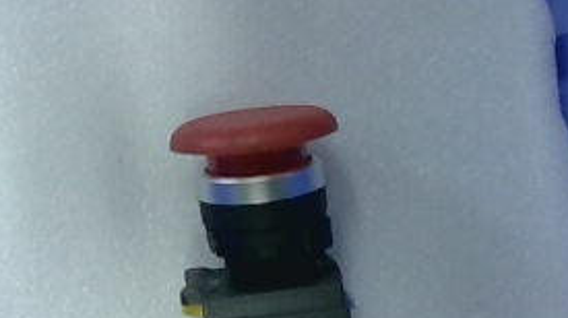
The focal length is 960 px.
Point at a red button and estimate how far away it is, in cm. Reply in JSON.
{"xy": [259, 139], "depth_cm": 20.5}
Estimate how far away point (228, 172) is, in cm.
21.2
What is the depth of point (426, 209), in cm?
24.2
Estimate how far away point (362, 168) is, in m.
0.242
